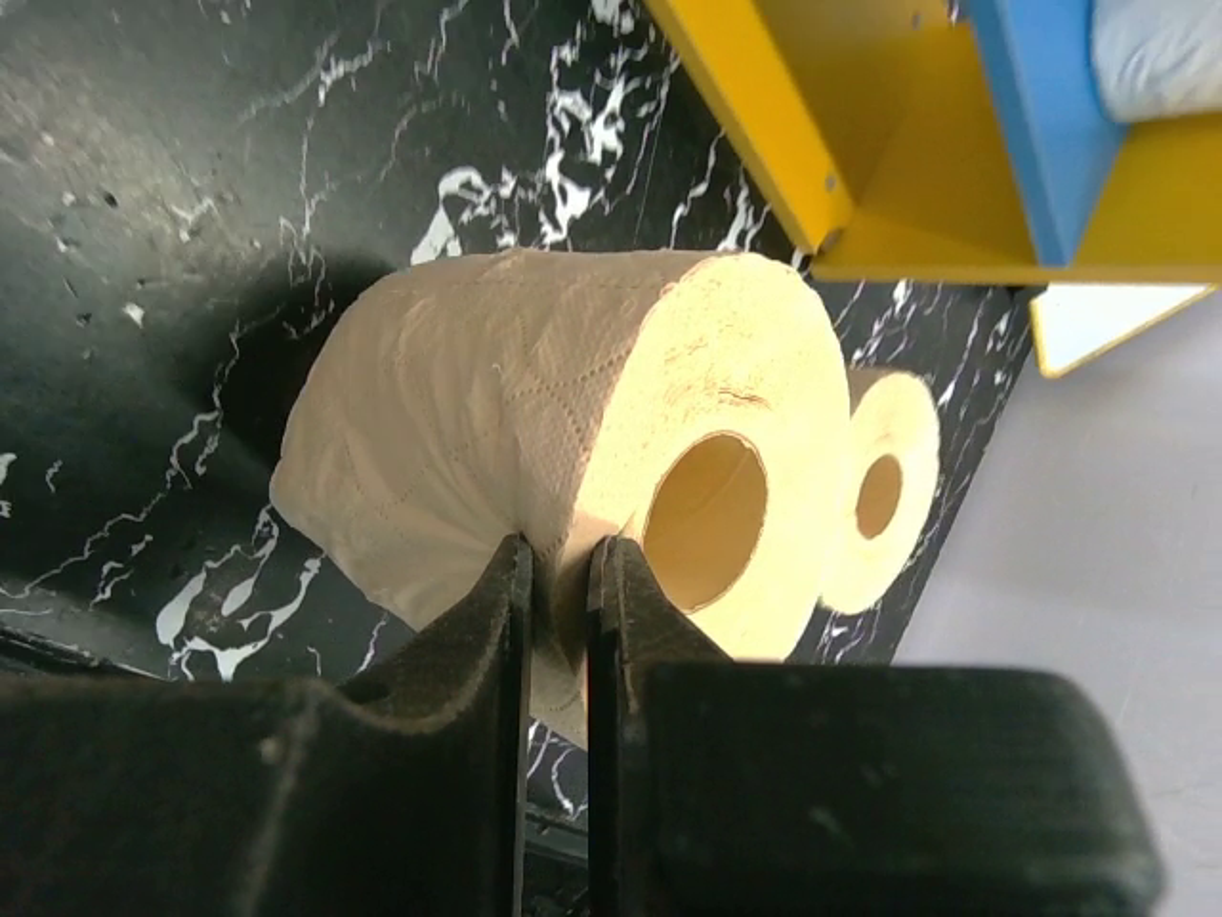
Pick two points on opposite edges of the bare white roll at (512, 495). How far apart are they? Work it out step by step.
Physical span ≈ 15.4 cm
Opposite edges: (271, 493), (839, 499)
Span in the image = sqrt((839 - 271)^2 + (499 - 493)^2) = 568 px
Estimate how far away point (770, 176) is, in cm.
39.4
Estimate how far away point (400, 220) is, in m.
0.275
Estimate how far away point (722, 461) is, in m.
0.176
